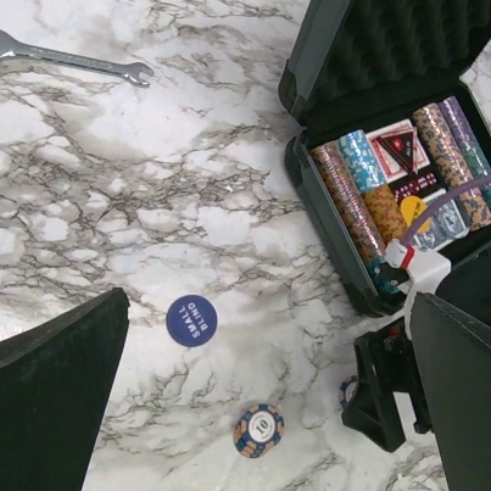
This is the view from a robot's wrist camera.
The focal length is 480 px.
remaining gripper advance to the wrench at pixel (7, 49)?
About 32.2 centimeters
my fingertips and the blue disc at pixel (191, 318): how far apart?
About 30.7 centimeters
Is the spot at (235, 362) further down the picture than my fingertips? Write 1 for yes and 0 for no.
1
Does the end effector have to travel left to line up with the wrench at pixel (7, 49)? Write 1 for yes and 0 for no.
1
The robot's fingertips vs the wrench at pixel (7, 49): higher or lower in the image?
Lower
